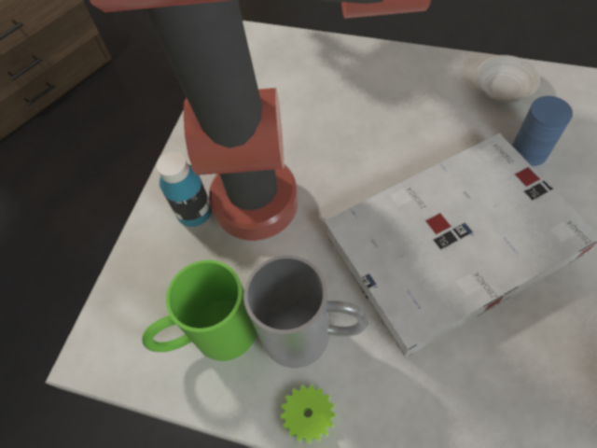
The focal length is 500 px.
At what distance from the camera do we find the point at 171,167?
504 millimetres

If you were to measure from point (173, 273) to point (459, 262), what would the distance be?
1.001 feet

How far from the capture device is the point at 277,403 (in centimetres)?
47.5

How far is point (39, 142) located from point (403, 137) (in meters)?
1.411

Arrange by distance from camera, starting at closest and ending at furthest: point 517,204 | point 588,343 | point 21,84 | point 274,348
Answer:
point 274,348 → point 588,343 → point 517,204 → point 21,84

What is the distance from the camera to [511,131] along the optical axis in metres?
0.614

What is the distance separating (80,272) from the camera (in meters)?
1.381

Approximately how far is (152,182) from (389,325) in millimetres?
332

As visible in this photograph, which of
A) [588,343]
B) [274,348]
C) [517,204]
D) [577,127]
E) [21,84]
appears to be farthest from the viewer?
[21,84]

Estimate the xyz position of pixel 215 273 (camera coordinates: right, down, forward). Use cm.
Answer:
(-7.8, 4.6, 46.5)

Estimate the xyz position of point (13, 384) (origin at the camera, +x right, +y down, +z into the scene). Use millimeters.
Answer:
(-710, 398, 1239)

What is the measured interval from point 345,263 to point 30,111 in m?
1.518

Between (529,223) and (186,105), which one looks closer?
(186,105)

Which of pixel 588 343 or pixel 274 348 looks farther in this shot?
pixel 588 343

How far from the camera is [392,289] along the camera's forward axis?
492 millimetres

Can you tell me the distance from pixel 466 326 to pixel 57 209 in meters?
1.340

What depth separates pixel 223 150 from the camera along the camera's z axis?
0.442m

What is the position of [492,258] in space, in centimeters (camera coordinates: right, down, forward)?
(19.5, 3.4, 50.1)

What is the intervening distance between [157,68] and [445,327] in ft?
5.171

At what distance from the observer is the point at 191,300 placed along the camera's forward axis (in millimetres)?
486

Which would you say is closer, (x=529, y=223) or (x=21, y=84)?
(x=529, y=223)

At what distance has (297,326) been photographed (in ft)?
1.662

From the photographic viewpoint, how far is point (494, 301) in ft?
1.581
